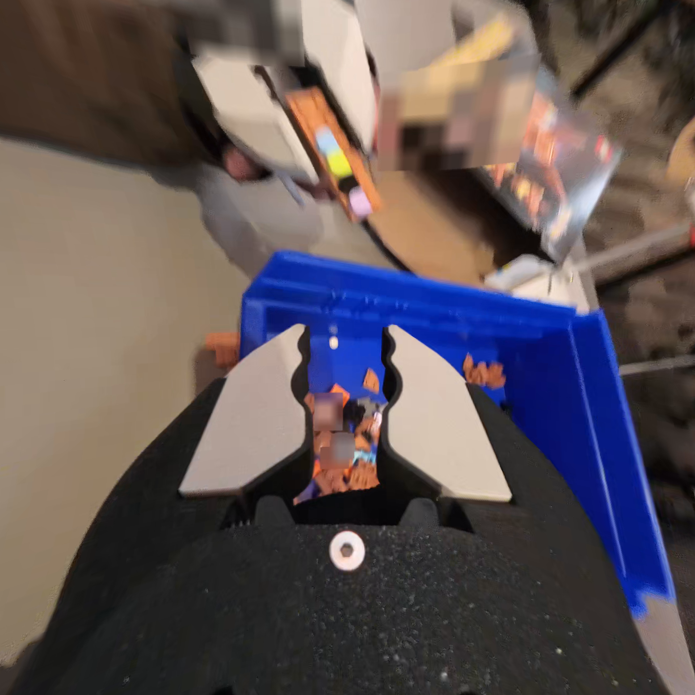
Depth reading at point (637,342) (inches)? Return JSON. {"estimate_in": 69.8}
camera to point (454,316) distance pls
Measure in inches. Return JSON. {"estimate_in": 9.0}
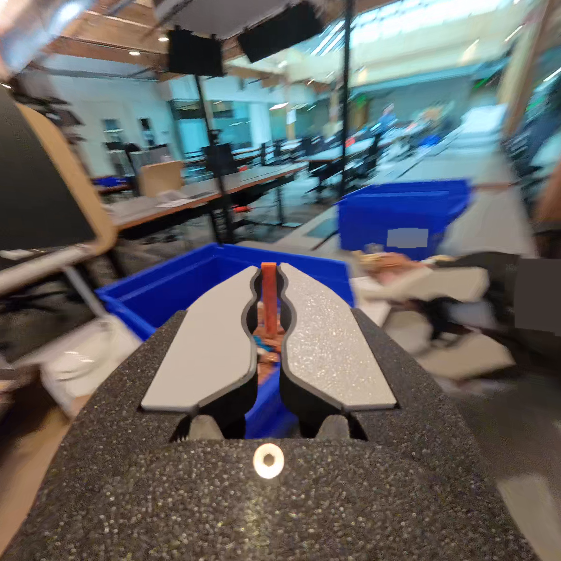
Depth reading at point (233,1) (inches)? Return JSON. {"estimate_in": 19.9}
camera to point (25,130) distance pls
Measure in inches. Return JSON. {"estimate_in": 15.0}
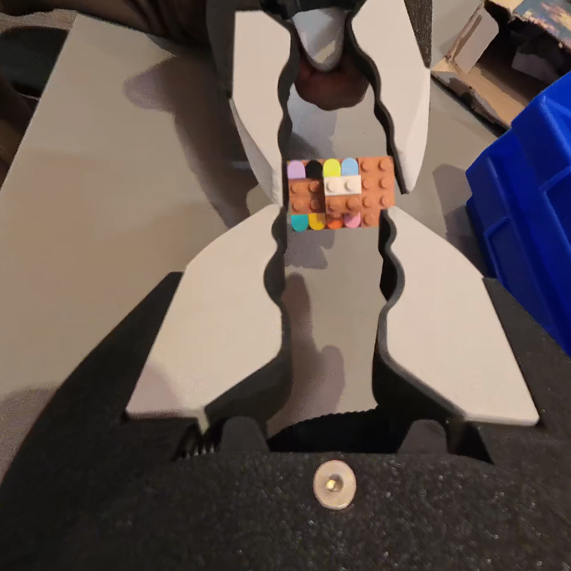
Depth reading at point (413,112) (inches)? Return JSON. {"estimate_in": 5.7}
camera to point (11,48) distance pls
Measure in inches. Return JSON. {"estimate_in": 13.6}
